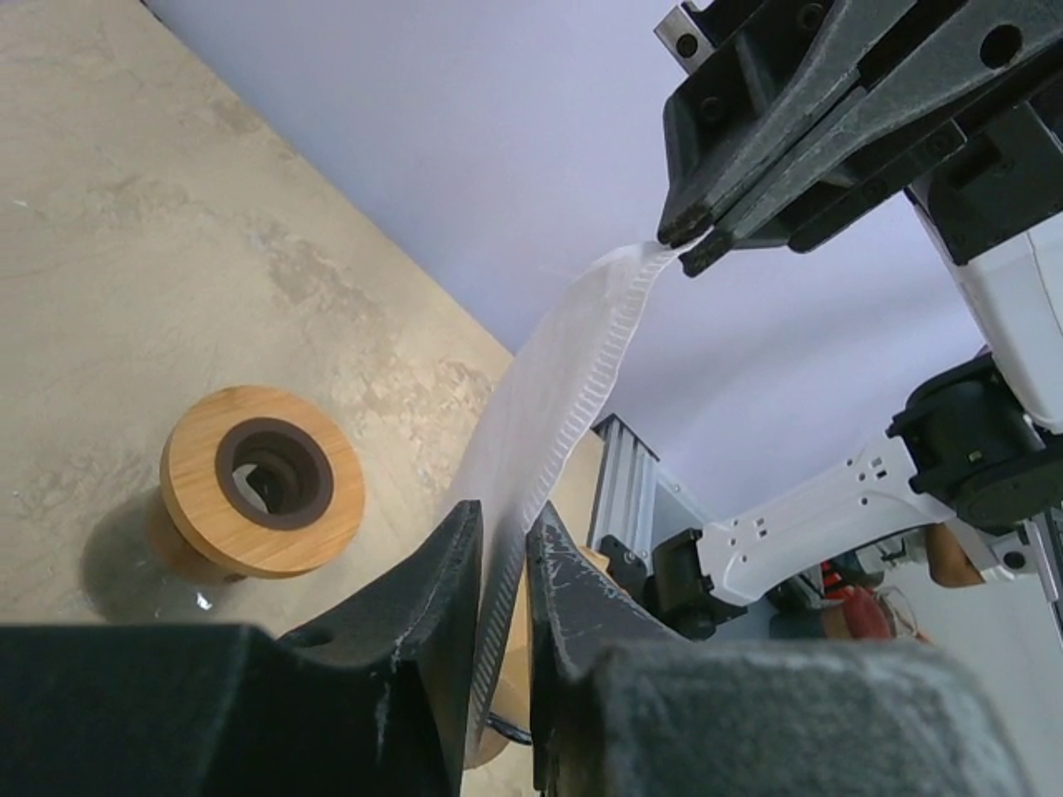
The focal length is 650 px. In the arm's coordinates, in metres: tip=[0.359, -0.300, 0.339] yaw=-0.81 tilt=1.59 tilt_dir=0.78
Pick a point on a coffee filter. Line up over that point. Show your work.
Coffee filter: pixel (557, 374)
Where the gripper would land: (86, 788)
Error right in the picture ≈ -0.010 m, after correcting for the viewing angle (in raw pixels, the point is right of the landing spot)
Error up in the picture ≈ 0.017 m
Picture right, in the arm's axes = (cos(yaw), sin(yaw)) = (cos(-0.81), sin(-0.81)) = (0.689, -0.724)
Picture up, in the arm's axes = (-sin(yaw), cos(yaw)) = (0.724, 0.689)
Move = error right * picture right + error up * picture up = -0.010 * (0.689, -0.724) + 0.017 * (0.724, 0.689) = (0.005, 0.019) m
New position = tip + move = (0.359, -0.300) + (0.005, 0.019) = (0.364, -0.281) m
Distance to move = sqrt(0.005^2 + 0.019^2) = 0.01965 m
Already lined up (within 0.02 m)? 0.01965 < 0.02, so yes
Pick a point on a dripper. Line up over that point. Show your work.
Dripper: pixel (263, 482)
Where the gripper would land: (86, 788)
Error right in the picture ≈ -0.002 m
Error up in the picture ≈ 0.122 m
Picture right, in the arm's axes = (cos(yaw), sin(yaw)) = (cos(-0.81), sin(-0.81)) = (0.689, -0.724)
Picture up, in the arm's axes = (-sin(yaw), cos(yaw)) = (0.724, 0.689)
Move = error right * picture right + error up * picture up = -0.002 * (0.689, -0.724) + 0.122 * (0.724, 0.689) = (0.087, 0.086) m
New position = tip + move = (0.359, -0.300) + (0.087, 0.086) = (0.446, -0.214) m
Distance to move = sqrt(0.087^2 + 0.086^2) = 0.122 m
Already lined up (within 0.02 m)? 0.122 >= 0.02, so no
